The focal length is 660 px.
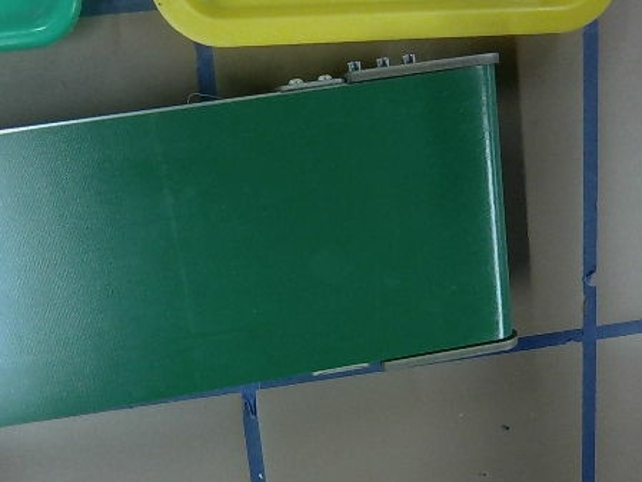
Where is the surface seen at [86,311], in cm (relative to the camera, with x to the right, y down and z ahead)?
(-12.0, 3.6, 33.9)

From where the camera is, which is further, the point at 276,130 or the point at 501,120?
the point at 501,120

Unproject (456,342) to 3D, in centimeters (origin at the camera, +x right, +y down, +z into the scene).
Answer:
(7.5, 5.6, 36.3)

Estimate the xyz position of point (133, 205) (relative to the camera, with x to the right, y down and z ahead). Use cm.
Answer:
(-9.4, -1.8, 33.3)

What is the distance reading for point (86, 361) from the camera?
34.3 centimetres

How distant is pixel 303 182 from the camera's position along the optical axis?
0.34 m

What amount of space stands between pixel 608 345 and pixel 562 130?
154 mm

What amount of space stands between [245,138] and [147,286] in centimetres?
9.1

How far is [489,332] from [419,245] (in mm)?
65

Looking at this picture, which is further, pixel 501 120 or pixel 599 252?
pixel 599 252

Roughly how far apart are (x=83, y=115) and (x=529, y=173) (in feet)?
0.90

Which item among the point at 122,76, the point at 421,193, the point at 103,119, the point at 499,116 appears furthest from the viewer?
the point at 499,116

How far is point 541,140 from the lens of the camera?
420mm

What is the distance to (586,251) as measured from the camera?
1.439 ft

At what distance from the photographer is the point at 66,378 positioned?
343 millimetres

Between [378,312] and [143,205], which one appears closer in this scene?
[143,205]

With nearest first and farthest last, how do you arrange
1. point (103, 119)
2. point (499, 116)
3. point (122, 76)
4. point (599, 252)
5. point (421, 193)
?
point (103, 119), point (421, 193), point (122, 76), point (499, 116), point (599, 252)

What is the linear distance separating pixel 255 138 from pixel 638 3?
0.26 m

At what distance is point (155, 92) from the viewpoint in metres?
0.39

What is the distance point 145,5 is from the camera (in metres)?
0.38

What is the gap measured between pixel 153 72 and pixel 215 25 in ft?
0.17

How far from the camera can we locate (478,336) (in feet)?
1.20

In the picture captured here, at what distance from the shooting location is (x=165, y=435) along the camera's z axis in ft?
1.40
